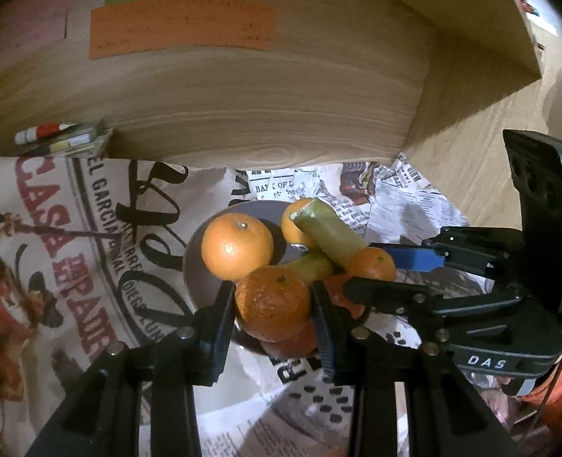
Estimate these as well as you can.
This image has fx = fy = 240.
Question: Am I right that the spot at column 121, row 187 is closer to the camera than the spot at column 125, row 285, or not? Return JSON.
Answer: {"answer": true}

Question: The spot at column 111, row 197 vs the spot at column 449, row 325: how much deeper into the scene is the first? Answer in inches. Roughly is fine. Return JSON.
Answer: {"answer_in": 3}

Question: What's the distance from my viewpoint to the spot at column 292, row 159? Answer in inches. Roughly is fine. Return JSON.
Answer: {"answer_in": 14}

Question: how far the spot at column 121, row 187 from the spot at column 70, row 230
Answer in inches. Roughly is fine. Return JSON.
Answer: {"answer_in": 2}

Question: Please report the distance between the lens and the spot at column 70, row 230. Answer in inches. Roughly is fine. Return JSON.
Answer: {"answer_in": 6}

